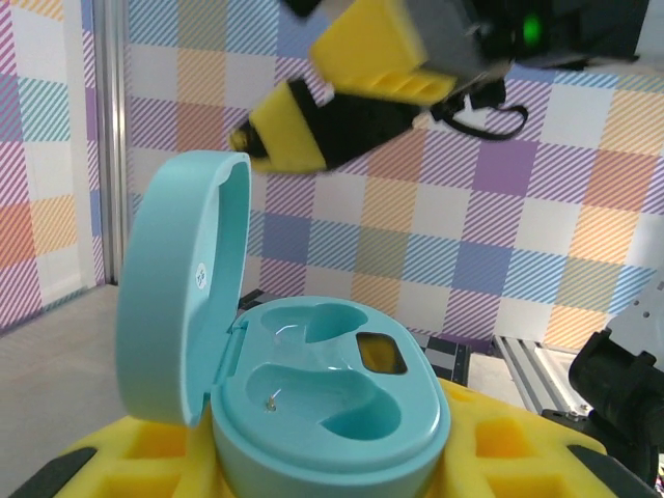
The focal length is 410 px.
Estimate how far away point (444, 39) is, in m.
0.15
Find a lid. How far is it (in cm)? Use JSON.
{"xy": [181, 282], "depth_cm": 5.1}
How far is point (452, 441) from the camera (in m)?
0.06
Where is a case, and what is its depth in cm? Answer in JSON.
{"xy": [322, 391], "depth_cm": 6.8}
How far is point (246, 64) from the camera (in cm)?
68.6
